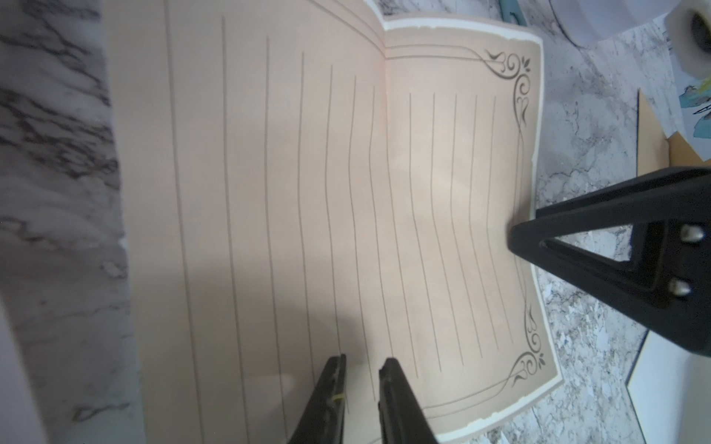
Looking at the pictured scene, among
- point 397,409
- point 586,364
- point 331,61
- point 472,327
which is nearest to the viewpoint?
point 397,409

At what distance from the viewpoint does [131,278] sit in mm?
74

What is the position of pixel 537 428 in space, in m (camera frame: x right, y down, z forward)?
(0.111, 0.118, 0.154)

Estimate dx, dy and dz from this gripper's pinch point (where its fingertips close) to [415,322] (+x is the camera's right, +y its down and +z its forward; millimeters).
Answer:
(26, -9, 20)

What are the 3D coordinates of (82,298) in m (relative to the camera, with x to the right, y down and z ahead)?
(-0.077, 0.019, 0.069)

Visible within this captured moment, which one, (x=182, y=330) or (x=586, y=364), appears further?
(x=586, y=364)

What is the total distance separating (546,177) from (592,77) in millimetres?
185

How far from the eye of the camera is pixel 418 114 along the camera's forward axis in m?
0.122

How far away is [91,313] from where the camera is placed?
69 mm

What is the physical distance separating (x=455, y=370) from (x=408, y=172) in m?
0.095

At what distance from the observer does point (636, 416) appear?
22.2 cm

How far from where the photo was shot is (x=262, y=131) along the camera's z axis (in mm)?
91

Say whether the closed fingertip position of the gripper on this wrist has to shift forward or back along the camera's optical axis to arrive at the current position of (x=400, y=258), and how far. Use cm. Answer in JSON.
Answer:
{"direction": "forward", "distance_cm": 2.1}

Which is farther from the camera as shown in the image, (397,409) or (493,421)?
(493,421)

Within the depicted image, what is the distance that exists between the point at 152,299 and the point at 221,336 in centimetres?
2.3

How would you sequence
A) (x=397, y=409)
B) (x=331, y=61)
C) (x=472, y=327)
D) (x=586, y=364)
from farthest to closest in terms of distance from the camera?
(x=586, y=364) > (x=472, y=327) > (x=331, y=61) > (x=397, y=409)

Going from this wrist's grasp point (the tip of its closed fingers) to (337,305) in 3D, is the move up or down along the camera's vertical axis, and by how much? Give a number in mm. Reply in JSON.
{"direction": "up", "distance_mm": 21}

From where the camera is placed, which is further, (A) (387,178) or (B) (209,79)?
(A) (387,178)

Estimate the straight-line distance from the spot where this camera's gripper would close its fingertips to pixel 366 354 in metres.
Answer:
0.009

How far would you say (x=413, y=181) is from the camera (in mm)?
122

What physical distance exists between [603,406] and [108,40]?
0.353 m

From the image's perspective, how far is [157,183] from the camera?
0.078 metres

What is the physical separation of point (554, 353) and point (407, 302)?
127mm

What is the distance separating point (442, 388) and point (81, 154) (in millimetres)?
160

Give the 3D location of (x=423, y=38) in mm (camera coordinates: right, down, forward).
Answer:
(31, -85, 120)

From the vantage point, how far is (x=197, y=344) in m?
0.078

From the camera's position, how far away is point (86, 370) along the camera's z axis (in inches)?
2.65
